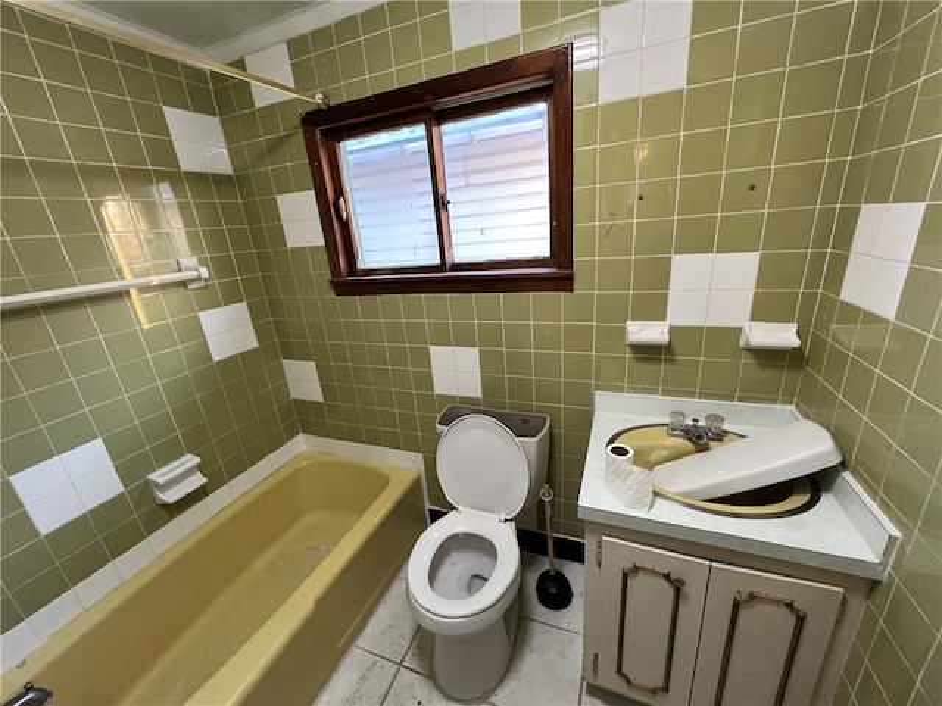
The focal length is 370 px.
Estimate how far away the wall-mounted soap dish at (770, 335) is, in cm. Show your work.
Opposite edges: (739, 337), (800, 339)
True size ≈ 18.7 cm
Apparent size = √((800 - 739)² + (339 - 337)²) = 61 px
Distance = focal length × true size / apparent size = 370 × 18.7 / 61 = 113.4 cm
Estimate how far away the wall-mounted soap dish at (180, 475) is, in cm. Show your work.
Opposite edges: (151, 489), (201, 462)
True size ≈ 23.4 cm
Apparent size = √((201 - 151)² + (489 - 462)²) = 57 px
Distance = focal length × true size / apparent size = 370 × 23.4 / 57 = 151.9 cm
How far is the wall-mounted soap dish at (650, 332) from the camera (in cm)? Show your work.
Opposite edges: (625, 333), (669, 333)
True size ≈ 15.2 cm
Apparent size = 669 - 625 = 44 px
Distance = focal length × true size / apparent size = 370 × 15.2 / 44 = 127.8 cm
